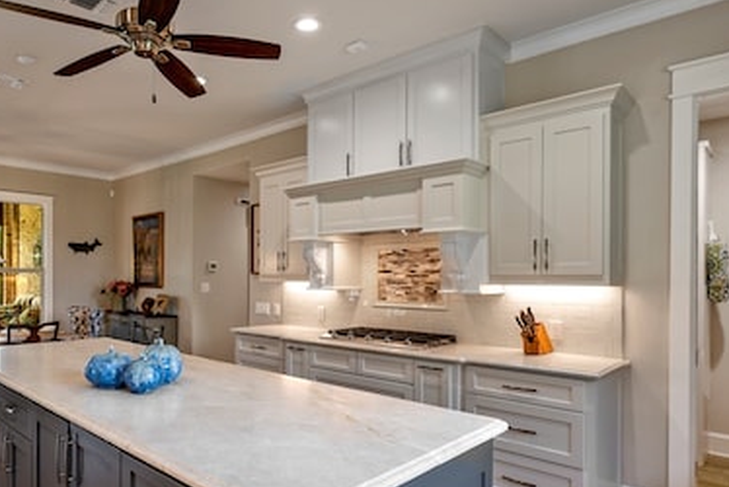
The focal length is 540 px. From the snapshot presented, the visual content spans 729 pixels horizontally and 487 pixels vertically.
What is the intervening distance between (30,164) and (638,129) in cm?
667

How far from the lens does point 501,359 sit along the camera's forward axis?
3.13 m

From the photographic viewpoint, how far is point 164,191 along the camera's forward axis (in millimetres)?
6505

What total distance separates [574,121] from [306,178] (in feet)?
6.70

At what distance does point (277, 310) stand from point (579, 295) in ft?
9.09

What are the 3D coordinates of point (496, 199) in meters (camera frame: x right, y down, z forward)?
(0.79, -0.26, 3.55)

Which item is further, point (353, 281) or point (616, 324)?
point (353, 281)

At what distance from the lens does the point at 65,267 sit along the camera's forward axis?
6785 millimetres

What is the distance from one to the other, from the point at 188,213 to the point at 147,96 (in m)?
2.02

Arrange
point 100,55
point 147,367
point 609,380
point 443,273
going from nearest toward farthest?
point 147,367 → point 100,55 → point 609,380 → point 443,273

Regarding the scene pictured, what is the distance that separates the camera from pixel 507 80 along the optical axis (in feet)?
12.6

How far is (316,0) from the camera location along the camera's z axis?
307 cm

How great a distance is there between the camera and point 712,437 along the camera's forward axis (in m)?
4.40

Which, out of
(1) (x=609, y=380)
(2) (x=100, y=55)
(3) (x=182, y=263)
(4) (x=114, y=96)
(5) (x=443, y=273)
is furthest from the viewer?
(3) (x=182, y=263)

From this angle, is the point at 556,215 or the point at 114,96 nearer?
the point at 556,215

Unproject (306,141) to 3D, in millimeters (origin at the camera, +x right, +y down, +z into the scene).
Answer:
(-541, -891, 4814)

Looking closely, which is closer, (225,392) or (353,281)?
(225,392)

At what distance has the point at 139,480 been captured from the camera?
1340 mm

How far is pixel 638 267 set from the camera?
329cm

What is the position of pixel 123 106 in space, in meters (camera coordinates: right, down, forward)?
(-2.14, -1.21, 4.58)

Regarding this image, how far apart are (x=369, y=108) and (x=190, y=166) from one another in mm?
2995

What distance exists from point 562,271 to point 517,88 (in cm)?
129

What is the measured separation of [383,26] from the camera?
3.41m
